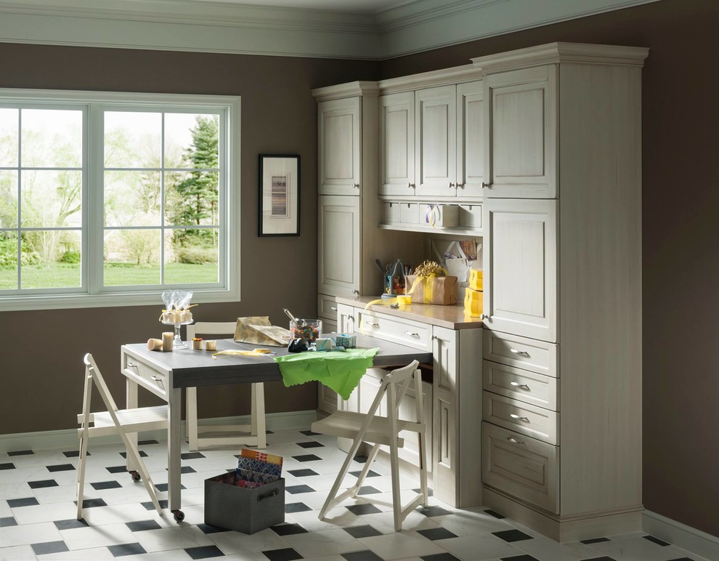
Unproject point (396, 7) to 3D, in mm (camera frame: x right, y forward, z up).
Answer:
(246, 5953, 1792)

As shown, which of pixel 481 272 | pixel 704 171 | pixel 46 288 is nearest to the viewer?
pixel 704 171

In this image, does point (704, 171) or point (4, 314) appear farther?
point (4, 314)

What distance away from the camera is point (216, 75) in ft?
19.8

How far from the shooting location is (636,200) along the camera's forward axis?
417 centimetres

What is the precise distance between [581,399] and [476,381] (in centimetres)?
61

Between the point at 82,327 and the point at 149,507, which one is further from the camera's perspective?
the point at 82,327

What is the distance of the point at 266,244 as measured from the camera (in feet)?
20.5

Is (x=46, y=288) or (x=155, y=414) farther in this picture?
(x=46, y=288)

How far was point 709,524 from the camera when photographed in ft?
12.9

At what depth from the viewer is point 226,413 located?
6227 millimetres

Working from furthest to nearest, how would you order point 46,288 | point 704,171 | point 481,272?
point 46,288 → point 481,272 → point 704,171

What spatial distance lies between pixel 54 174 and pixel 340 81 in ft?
6.69

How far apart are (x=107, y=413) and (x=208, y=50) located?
2.59 m

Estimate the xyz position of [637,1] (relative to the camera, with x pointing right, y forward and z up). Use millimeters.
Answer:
(1277, 4164, 1280)

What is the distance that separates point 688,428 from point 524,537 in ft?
2.91

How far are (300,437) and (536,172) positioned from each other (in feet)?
9.02

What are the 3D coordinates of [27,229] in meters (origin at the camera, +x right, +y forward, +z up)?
(-2.10, 5.73, 0.32)

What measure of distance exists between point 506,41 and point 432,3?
0.77 meters

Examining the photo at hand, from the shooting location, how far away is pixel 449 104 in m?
4.99

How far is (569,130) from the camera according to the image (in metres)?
4.03

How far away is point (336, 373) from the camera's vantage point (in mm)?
4449

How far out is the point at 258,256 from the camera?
20.5 feet
